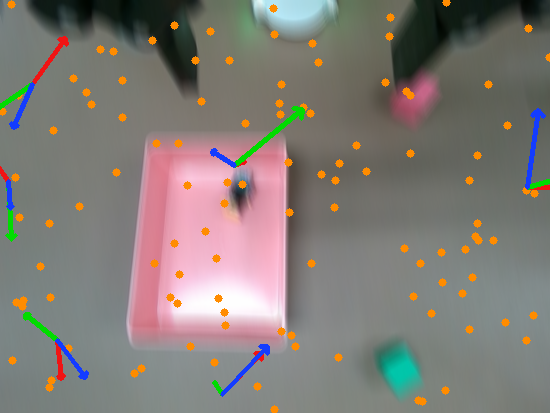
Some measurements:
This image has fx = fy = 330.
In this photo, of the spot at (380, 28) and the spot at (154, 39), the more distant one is the spot at (380, 28).
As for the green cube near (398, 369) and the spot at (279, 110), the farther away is the spot at (279, 110).
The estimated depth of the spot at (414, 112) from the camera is 26 in.
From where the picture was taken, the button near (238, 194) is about 24 in away.
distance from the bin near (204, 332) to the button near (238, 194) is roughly 10 in
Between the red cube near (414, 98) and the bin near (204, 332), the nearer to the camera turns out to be the bin.
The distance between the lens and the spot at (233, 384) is 22 in.
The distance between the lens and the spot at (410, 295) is 23 in.
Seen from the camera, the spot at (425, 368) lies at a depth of 22 in.
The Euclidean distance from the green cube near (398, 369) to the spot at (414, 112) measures 18 in.
